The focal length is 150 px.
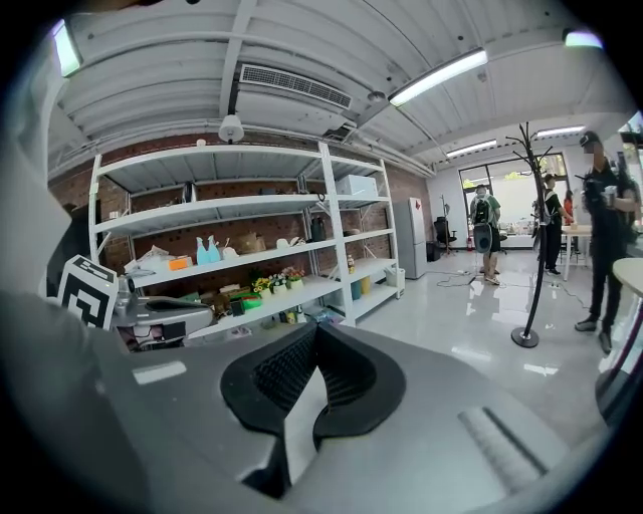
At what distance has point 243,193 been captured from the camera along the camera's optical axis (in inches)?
55.79

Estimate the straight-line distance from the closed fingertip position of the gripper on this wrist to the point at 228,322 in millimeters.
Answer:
1032

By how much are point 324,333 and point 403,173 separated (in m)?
4.25

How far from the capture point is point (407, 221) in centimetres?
229.8

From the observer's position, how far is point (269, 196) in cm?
97.5

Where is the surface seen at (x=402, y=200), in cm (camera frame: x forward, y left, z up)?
(312.7, -184.0, 124.4)

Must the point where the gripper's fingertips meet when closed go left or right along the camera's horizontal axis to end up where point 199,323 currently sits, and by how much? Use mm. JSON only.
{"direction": "left", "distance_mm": 140}

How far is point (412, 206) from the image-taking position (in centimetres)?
222.0

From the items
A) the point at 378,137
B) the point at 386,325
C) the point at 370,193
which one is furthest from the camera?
the point at 378,137

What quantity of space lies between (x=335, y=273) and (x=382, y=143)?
113.91 inches

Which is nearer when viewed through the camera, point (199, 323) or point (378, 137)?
point (199, 323)

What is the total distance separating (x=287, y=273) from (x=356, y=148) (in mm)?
2153

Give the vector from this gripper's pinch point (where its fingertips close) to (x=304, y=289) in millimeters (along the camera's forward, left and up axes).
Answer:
(1204, 141, -255)

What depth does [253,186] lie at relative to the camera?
1.46 m

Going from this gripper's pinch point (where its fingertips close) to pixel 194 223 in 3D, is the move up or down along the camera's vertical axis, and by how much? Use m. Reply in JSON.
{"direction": "up", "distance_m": 0.338}

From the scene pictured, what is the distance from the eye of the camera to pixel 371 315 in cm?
165.2

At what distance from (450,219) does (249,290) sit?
5.34 meters

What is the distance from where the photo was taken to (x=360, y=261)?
81.23 inches

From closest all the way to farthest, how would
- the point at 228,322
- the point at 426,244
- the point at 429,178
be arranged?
the point at 228,322 → the point at 426,244 → the point at 429,178

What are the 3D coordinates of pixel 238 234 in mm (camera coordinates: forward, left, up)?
(1415, 838, 204)

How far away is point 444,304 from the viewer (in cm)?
147.8

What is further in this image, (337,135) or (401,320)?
(337,135)

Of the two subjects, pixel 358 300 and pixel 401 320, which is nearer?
pixel 401 320

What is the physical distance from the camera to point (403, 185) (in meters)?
3.19

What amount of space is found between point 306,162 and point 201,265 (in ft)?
4.07

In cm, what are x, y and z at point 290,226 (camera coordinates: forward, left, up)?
(171.3, 35.6, 32.6)

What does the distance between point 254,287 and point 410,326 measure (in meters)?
1.51
